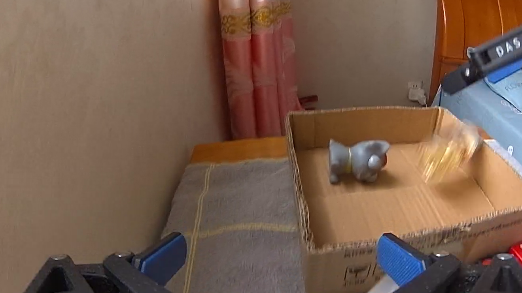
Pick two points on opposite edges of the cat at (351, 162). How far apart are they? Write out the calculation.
Actual span ≈ 7.0 cm
Edges: (328, 162), (386, 162)
Apparent span = 386 - 328 = 58 px
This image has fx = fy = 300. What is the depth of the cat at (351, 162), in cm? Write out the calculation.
Distance from the camera = focal length · actual span / apparent span = 300 · 7.0 / 58 = 36.2 cm
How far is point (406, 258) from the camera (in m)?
0.104
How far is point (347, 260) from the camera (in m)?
0.208
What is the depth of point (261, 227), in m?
0.315
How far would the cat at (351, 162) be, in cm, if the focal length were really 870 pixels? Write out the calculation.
Distance from the camera = focal length · actual span / apparent span = 870 · 7.0 / 58 = 105.0 cm
